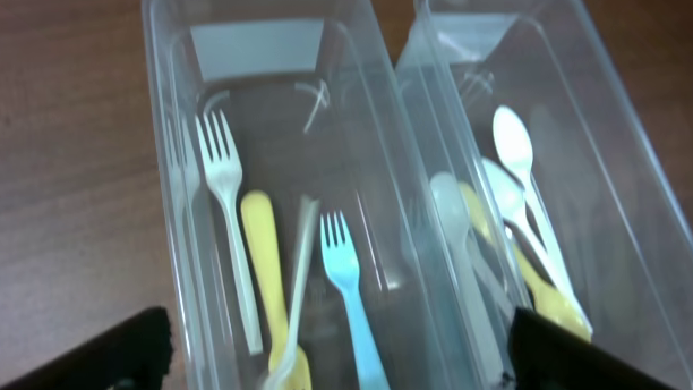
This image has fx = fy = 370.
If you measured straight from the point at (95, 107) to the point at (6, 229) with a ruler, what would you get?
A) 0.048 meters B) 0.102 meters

B)

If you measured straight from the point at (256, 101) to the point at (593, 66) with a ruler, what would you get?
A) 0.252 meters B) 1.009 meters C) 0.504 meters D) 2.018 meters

A)

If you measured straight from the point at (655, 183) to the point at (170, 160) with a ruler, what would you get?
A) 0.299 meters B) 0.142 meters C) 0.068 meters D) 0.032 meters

A)

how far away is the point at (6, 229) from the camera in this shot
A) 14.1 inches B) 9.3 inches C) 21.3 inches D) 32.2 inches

B)

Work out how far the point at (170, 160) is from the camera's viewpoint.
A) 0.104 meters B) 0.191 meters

B)

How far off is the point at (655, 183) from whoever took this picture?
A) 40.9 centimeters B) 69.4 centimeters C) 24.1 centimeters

C)

